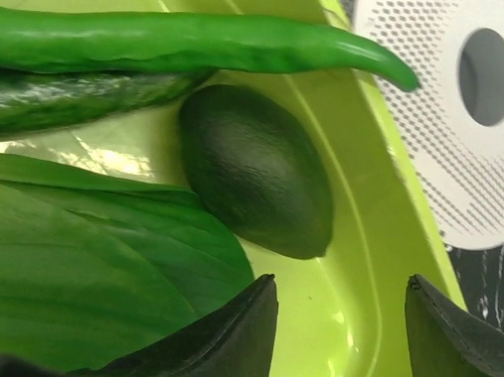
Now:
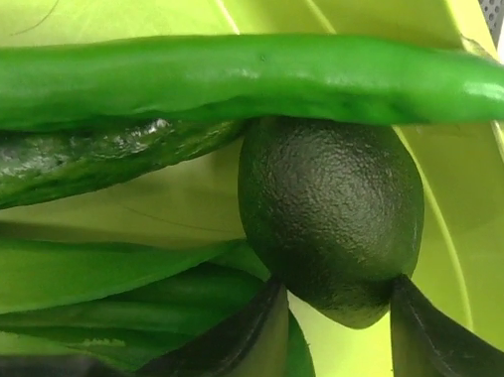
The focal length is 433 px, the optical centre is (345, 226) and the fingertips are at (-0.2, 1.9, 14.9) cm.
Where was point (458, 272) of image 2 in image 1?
[349, 193]
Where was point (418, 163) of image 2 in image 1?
[308, 109]
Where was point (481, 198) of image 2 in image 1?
[355, 128]
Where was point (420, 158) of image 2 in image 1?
[310, 104]
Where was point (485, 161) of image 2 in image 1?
[353, 98]
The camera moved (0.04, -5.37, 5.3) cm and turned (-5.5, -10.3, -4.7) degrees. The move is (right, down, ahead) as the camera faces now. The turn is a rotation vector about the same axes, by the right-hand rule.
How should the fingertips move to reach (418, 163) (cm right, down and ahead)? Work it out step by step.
Same point in image 1: (308, 109)
Lens distortion: small
Without the rotation = (308, 109) rotated by (5.5, 10.3, 4.7) degrees = (398, 63)
Parallax in y = 63 - 163 = -100 px
Pixels from centre = 63 - 226 = -163 px
Depth = (focal length * move down - pixels from centre * move ahead) / parallax = (433 * (-5.37) - (-163) * 5.3) / (-100) = (-2325.21 - (-863.9)) / (-100) = -1461.31 / (-100) = 14.6 cm
Right of the camera = (x - centre x) * depth / focal length = (418 - 345) * 14.6 / 433 = 2.5 cm
Down from the camera = (y - centre y) * depth / focal length = (163 - 226) * 14.6 / 433 = -2.1 cm
From the fingertips = (right, down, depth) - fingertips = (2.5, -2.1, 14.6) - (-0.2, 1.9, 14.9) = (2.7, -4.0, -0.3) cm
Between the fingers? no
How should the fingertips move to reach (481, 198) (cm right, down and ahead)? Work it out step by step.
Same point in image 1: (355, 128)
Lens distortion: small
Without the rotation = (355, 128) rotated by (5.5, 10.3, 4.7) degrees = (446, 85)
Parallax in y = 85 - 198 = -113 px
Pixels from centre = 85 - 226 = -141 px
Depth = (focal length * move down - pixels from centre * move ahead) / parallax = (433 * (-5.37) - (-141) * 5.3) / (-113) = (-2325.21 - (-747.3)) / (-113) = -1577.91 / (-113) = 14.0 cm
Right of the camera = (x - centre x) * depth / focal length = (481 - 345) * 14.0 / 433 = 4.4 cm
Down from the camera = (y - centre y) * depth / focal length = (198 - 226) * 14.0 / 433 = -0.9 cm
From the fingertips = (right, down, depth) - fingertips = (4.4, -0.9, 14.0) - (-0.2, 1.9, 14.9) = (4.6, -2.8, -0.9) cm
Between the fingers? no
